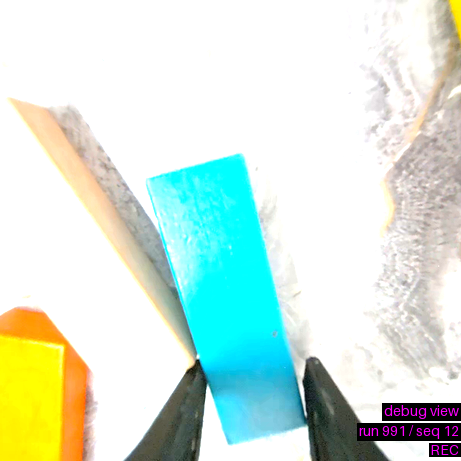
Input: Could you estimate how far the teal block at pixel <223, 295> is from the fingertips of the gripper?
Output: Around 3.7 cm
